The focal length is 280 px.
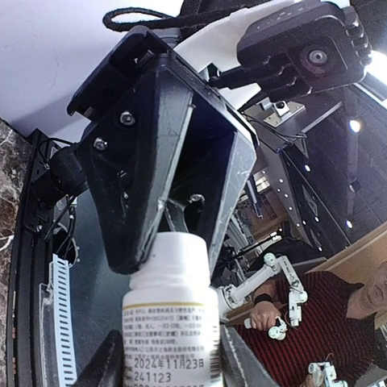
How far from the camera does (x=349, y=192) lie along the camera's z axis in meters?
4.260

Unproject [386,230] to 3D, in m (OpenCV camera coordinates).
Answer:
(1.765, 0.325, 2.091)

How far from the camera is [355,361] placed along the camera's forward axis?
705 mm

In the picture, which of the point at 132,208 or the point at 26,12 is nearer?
the point at 132,208

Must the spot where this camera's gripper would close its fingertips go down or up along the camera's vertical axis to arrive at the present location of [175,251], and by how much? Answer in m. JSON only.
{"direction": "up", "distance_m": 0.035}

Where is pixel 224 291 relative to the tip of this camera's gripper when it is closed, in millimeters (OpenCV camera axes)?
(129, 318, 918)

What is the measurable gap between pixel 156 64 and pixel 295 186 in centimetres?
586.6

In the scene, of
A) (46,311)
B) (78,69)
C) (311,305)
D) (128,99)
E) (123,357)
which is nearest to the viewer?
(123,357)

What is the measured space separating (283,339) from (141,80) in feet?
3.183

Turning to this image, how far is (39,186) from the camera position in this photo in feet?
1.559

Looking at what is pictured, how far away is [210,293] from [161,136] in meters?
0.058

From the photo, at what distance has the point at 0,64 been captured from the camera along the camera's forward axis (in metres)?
0.462

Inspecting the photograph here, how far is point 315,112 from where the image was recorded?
0.656 m

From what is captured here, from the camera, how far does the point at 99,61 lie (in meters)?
0.563

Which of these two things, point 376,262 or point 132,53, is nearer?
point 132,53

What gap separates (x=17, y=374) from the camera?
0.258 metres

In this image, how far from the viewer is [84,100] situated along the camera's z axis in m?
0.129

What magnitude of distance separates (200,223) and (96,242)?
0.548 metres

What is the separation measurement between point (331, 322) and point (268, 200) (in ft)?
15.415

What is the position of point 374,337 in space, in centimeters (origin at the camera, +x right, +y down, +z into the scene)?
(64.4, 49.2, 73.6)

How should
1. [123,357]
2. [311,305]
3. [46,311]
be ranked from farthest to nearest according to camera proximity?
1. [311,305]
2. [46,311]
3. [123,357]

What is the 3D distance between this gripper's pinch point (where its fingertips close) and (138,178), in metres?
0.061

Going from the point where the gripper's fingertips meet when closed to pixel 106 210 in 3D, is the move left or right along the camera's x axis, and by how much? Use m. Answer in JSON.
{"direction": "left", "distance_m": 0.027}

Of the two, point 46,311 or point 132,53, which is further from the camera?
point 46,311

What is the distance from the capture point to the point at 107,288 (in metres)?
0.560

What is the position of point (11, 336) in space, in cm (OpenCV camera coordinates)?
(-24.5, 19.9, 28.6)

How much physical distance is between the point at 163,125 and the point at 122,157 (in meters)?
0.034
